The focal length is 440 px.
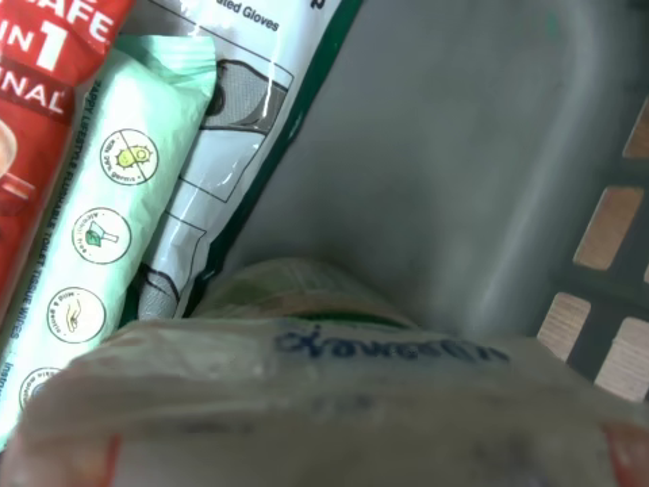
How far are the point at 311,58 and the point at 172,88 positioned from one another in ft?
0.131

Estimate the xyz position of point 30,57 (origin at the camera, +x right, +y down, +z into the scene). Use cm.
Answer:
(-5.6, -3.5, 8.4)

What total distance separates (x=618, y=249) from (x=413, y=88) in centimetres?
7.6

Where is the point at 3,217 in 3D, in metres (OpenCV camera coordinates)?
(-0.063, -0.005, 0.087)

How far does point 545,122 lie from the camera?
0.143m

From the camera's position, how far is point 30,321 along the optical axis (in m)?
0.098

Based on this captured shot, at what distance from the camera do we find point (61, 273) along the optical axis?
9.9 centimetres

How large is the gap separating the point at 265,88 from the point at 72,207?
0.183ft

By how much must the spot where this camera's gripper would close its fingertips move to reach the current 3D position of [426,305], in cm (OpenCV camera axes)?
(3.3, -1.4, 5.0)

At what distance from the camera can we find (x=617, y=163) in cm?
13.2

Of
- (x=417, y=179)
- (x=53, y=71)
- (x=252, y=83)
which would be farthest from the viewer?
(x=417, y=179)

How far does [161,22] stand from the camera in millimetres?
105

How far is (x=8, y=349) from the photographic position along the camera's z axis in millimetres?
97

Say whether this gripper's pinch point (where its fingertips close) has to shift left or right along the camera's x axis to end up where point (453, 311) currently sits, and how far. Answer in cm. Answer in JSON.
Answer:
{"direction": "right", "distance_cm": 4.3}

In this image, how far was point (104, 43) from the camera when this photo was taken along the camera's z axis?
0.091 meters

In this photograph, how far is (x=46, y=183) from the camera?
0.297 feet

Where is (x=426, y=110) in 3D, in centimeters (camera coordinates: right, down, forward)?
(3.2, -4.2, 13.7)

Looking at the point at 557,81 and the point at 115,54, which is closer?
the point at 115,54

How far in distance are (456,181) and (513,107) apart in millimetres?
31

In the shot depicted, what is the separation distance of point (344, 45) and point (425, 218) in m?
0.058

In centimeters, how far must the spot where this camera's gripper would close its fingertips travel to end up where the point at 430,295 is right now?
6.3

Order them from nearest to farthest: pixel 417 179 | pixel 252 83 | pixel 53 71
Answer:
pixel 53 71 < pixel 252 83 < pixel 417 179

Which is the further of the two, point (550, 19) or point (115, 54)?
point (550, 19)

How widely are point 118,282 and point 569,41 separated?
153 millimetres

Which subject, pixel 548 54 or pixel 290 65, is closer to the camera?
pixel 290 65

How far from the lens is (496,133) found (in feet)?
0.464
